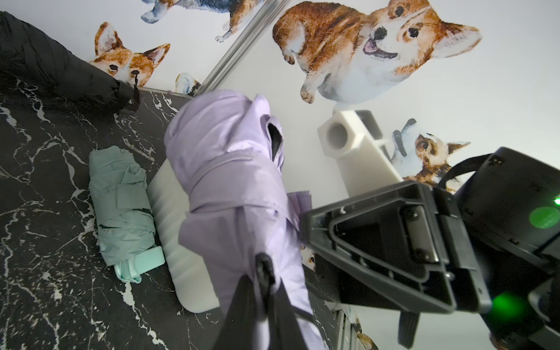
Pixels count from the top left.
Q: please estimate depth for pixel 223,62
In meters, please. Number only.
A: 0.604
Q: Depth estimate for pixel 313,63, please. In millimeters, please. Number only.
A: 549
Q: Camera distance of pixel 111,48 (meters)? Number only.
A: 0.367
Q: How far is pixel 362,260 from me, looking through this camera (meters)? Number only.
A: 0.116
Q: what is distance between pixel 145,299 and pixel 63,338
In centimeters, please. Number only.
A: 8.0
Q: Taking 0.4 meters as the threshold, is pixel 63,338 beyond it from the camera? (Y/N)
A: N.
